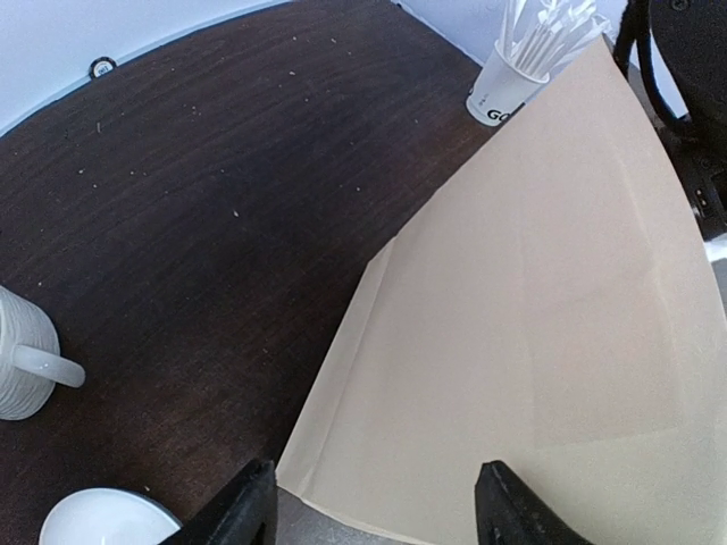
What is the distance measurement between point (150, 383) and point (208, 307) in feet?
0.264

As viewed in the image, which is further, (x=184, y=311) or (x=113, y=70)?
(x=113, y=70)

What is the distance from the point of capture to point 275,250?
0.337 meters

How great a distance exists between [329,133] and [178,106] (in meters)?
0.179

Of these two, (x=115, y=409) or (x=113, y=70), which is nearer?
(x=115, y=409)

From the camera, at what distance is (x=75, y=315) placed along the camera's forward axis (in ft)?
0.838

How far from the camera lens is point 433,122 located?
1.554 feet

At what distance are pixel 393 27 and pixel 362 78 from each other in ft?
0.602

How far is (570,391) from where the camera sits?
0.096 m

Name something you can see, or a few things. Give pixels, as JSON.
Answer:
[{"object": "handle", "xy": [21, 366]}]

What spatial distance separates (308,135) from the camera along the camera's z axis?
15.68 inches

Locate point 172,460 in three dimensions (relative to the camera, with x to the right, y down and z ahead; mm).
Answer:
(-155, 136, 245)

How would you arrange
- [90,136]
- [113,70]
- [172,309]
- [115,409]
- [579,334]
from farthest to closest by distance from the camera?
[113,70] > [90,136] > [172,309] > [115,409] > [579,334]

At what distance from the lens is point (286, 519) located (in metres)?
0.255

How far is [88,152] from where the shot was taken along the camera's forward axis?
30.7cm

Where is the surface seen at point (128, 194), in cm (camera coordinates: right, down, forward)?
(-23.4, -8.5, 30.8)

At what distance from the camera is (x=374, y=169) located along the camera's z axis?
409 mm

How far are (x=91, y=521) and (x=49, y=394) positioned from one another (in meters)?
0.108
